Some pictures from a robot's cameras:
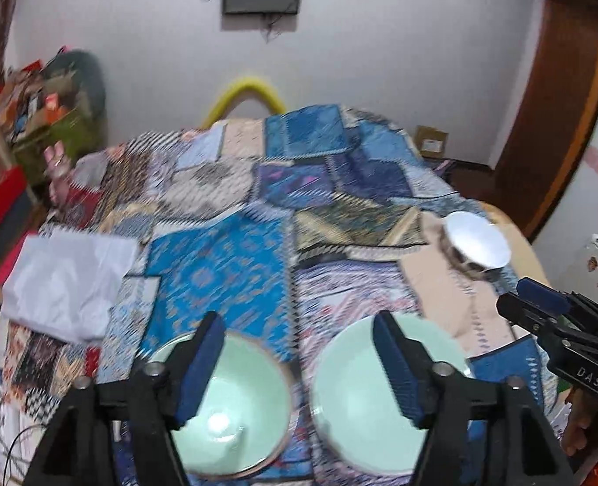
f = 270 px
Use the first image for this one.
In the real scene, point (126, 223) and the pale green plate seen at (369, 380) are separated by 691 millimeters, point to point.
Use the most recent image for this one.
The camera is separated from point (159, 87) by 1229 millimeters.
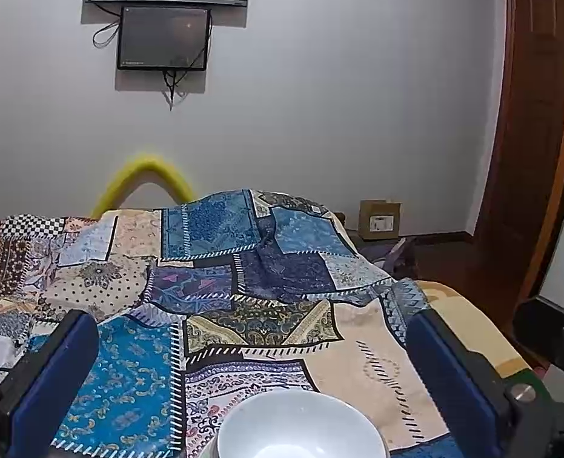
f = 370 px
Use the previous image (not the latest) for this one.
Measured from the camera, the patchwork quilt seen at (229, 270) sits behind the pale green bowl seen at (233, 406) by 141 millimeters.
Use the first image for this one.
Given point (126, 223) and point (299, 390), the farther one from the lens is point (126, 223).
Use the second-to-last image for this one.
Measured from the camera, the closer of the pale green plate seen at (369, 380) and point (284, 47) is the pale green plate seen at (369, 380).
